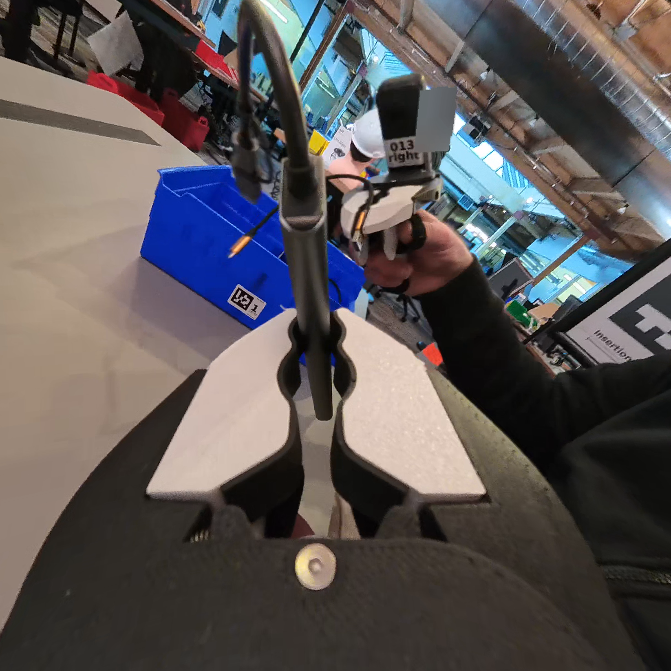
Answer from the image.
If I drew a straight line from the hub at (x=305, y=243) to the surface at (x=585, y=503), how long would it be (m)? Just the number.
0.303
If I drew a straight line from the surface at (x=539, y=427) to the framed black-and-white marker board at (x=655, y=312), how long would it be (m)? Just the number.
0.425
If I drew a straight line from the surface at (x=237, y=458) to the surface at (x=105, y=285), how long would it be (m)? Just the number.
0.324
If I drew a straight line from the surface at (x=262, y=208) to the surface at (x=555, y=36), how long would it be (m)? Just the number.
4.008
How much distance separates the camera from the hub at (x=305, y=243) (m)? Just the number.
0.077
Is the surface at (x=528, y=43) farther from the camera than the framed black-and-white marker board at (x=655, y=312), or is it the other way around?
surface at (x=528, y=43)
